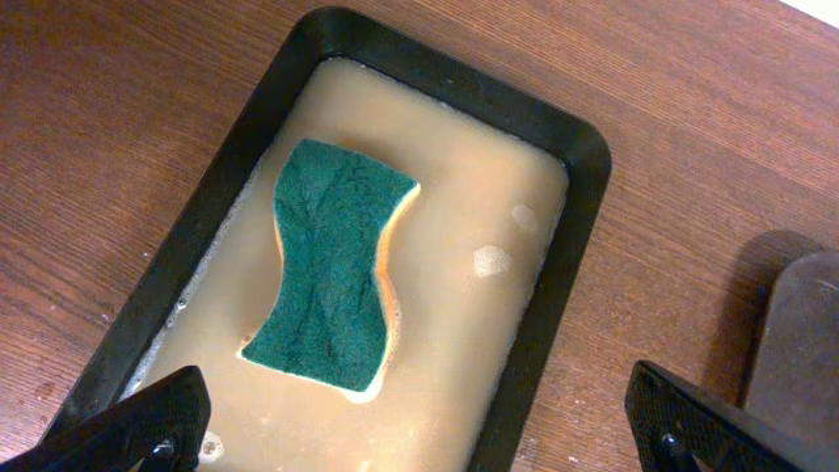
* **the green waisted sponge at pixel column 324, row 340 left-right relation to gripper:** left
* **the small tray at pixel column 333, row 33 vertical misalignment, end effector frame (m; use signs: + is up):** 0.07
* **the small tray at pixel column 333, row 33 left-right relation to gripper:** left
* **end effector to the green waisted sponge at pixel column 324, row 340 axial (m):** 0.09
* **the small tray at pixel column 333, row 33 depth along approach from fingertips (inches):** 8
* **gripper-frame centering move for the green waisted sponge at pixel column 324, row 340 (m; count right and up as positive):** [-0.04, -0.06]
